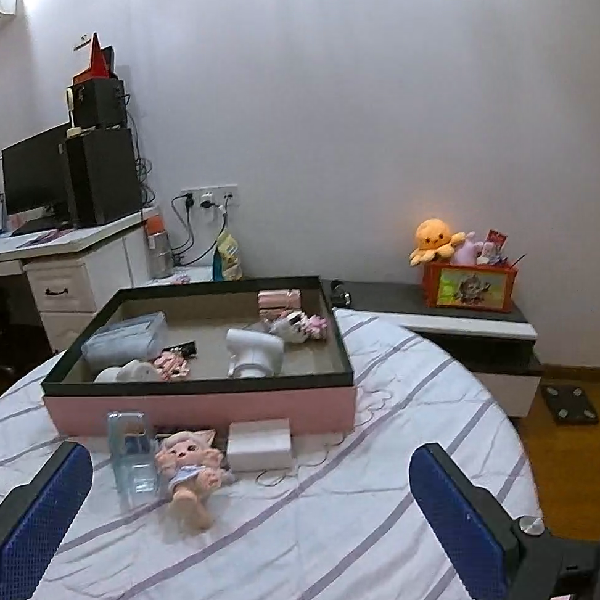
In reality, the small white box at (x=260, y=444) is 0.051 m wide.
Of the two, the orange plush at (x=438, y=240) and the pink-haired doll at (x=191, y=472), the farther is the orange plush.
A straight line from the pink-haired doll at (x=191, y=472) to the small white box at (x=260, y=444) would be 0.060 m long.
